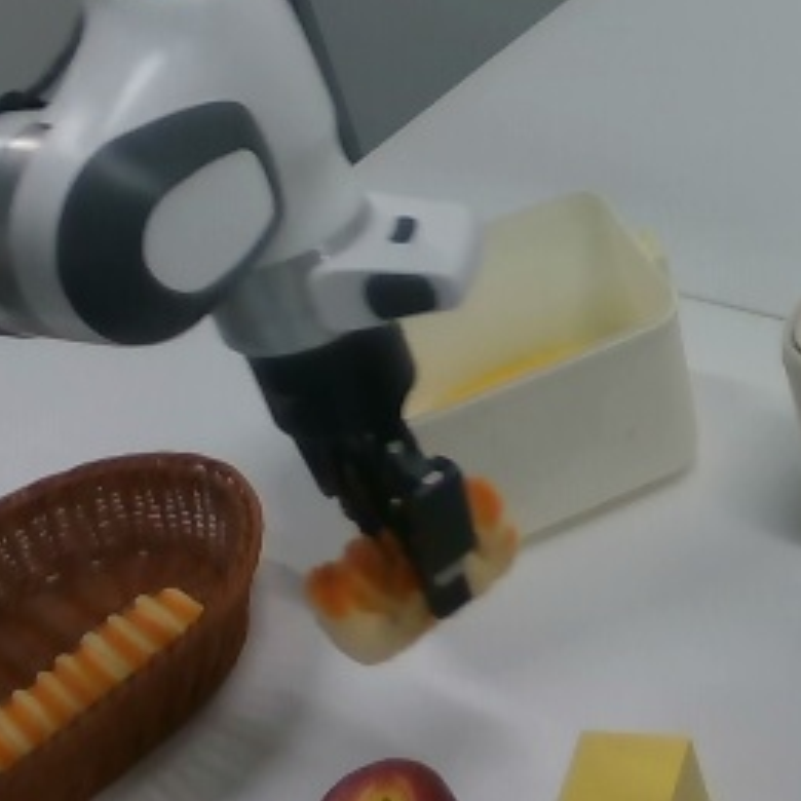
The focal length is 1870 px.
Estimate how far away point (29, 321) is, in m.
0.756
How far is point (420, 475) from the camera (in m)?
0.879
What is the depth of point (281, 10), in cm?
80.1
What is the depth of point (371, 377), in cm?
87.2
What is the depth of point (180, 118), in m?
0.754
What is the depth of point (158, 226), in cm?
73.1
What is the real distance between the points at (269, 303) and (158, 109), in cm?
11.7
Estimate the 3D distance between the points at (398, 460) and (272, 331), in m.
0.094
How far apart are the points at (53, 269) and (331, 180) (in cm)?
14.6
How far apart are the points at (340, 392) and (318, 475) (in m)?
0.124
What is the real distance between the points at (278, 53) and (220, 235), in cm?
8.8
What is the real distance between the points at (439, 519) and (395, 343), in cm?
8.6
